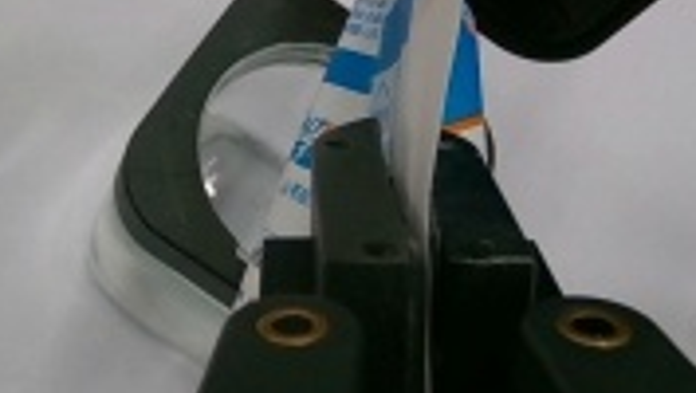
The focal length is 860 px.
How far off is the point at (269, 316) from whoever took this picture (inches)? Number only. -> 3.0
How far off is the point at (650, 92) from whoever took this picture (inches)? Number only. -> 13.7
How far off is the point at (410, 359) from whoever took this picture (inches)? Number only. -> 3.3
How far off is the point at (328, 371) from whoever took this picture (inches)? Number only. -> 2.7
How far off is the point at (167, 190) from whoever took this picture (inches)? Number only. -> 6.9
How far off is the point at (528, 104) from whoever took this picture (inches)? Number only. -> 12.7
